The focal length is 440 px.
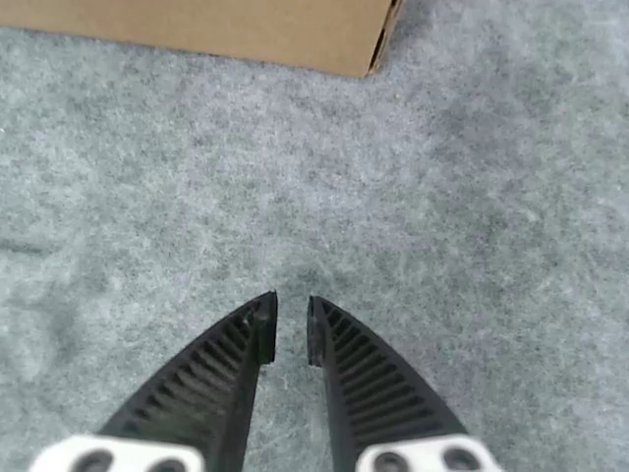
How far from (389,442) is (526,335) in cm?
8.4

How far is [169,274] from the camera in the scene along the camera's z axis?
14.4 centimetres

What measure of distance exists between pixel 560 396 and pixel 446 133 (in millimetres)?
94

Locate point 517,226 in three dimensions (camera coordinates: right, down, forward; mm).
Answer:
(65, -3, 149)

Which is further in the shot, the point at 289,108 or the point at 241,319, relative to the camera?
the point at 289,108

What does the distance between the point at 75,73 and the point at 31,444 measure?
121 millimetres

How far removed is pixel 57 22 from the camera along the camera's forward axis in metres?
0.145

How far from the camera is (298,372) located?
0.141m

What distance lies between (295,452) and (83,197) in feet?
0.351

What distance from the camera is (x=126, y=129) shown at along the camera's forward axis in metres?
0.151

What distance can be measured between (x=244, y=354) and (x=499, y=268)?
0.090 m

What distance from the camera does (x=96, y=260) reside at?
0.472 feet

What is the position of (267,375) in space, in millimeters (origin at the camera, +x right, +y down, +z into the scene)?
(-18, 44, 140)

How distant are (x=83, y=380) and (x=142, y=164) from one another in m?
0.071

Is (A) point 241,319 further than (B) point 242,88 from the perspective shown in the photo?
No

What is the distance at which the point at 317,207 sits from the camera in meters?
0.148

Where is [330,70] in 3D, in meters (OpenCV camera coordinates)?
(0.003, -0.058, 0.154)

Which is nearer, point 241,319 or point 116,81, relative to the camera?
point 241,319

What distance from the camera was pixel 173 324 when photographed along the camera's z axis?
142 mm

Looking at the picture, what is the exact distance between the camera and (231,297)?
14.3 cm

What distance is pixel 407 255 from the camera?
0.147 metres
